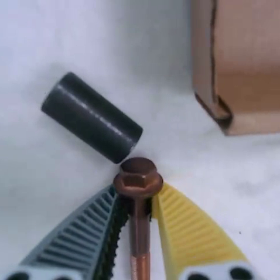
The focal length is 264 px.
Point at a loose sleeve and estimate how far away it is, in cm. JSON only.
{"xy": [91, 117], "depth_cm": 10.1}
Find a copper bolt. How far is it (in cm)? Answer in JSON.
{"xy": [139, 220], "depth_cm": 11.7}
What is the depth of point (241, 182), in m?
0.127
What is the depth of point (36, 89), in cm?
11.4
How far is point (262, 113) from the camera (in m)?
0.073
